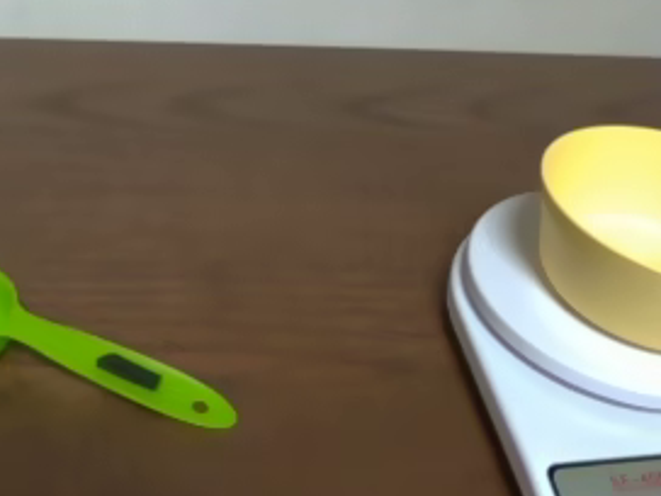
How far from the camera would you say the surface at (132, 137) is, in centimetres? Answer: Around 47.3 cm.
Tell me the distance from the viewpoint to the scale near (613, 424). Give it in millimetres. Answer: Approximately 298 mm.
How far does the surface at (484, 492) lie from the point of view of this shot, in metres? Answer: Its depth is about 0.297 m.
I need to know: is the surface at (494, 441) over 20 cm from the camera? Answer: yes
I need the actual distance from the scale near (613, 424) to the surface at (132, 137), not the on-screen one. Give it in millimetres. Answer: Straight line: 315 mm.
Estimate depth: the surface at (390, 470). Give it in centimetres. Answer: Around 30.1 cm.
